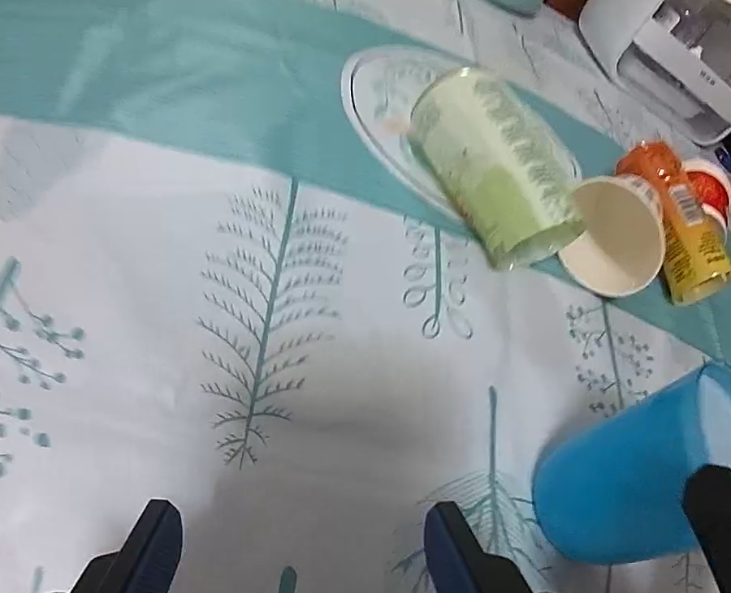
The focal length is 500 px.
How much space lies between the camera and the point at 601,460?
7.51 inches

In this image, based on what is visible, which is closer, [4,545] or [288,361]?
[4,545]

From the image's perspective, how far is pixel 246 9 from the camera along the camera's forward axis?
384 mm

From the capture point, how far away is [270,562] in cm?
17.2

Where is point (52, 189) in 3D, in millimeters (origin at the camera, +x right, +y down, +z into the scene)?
(-160, -63, 222)

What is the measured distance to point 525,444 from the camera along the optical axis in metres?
0.249

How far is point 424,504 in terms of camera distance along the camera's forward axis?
0.691 feet

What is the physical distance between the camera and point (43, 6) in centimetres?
30.9

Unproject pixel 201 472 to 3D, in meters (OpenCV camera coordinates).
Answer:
(-0.064, 0.069, 0.181)

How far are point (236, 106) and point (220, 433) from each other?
213 millimetres

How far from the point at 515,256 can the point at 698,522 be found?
0.636 ft

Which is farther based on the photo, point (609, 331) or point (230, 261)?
point (609, 331)

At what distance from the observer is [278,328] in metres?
0.228

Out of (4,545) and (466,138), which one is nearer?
(4,545)

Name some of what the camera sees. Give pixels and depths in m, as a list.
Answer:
- blue cup (627, 476): 0.174 m

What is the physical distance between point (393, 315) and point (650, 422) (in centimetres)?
13.7

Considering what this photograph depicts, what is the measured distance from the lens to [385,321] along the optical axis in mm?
254

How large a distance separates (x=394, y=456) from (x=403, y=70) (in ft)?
1.080
